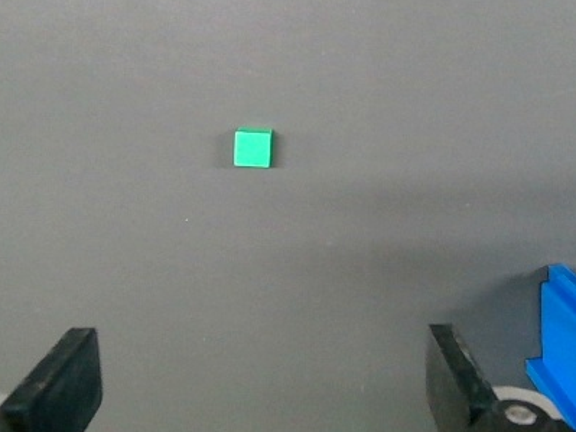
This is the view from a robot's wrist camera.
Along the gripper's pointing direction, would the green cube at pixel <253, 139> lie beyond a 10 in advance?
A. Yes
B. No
A
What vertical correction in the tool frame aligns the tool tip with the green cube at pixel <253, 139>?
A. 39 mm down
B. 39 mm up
B
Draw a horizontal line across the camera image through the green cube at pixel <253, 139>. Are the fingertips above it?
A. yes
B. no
B
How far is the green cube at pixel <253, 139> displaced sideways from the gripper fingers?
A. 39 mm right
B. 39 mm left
B
